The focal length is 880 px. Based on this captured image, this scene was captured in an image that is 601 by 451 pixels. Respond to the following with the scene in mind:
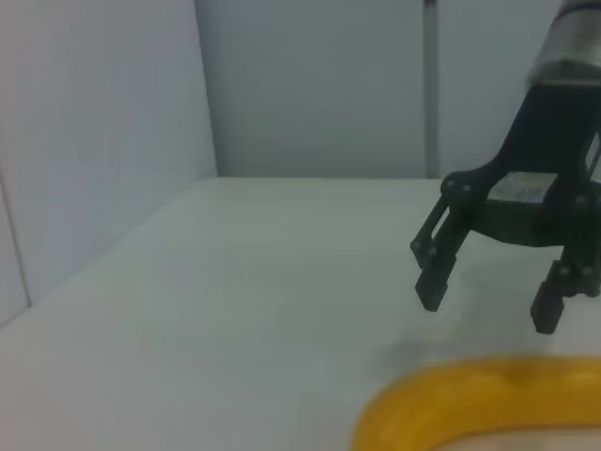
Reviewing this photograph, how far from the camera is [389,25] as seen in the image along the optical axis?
86.6 cm

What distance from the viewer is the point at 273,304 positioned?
62.8 centimetres

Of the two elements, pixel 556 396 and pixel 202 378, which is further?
pixel 202 378

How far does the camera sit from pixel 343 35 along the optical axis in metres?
0.883

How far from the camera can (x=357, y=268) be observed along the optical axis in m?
0.675

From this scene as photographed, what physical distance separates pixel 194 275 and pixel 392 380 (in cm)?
22.9

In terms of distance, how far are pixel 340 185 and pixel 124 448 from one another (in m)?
0.445

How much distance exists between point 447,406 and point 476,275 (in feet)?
0.691

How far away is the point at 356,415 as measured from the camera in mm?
486

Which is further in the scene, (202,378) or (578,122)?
(202,378)

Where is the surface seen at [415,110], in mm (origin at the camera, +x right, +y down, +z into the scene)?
(115, -116, 891)

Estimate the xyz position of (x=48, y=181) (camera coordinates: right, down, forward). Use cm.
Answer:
(-19.4, -3.4, 67.1)

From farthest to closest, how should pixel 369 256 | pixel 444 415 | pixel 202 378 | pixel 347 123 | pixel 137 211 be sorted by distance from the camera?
1. pixel 347 123
2. pixel 137 211
3. pixel 369 256
4. pixel 202 378
5. pixel 444 415

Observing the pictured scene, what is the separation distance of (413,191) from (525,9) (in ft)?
0.640

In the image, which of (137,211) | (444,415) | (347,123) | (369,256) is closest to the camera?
(444,415)

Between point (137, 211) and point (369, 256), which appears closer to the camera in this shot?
point (369, 256)

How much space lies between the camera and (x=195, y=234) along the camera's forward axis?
0.775 meters

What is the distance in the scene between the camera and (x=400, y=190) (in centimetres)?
83.8

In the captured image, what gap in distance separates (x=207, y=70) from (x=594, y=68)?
529 millimetres

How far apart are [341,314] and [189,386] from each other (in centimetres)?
12.5

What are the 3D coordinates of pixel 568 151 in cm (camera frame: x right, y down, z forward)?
(13.8, -3.8, 46.3)

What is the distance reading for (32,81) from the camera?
649mm

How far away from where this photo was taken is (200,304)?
2.096 ft
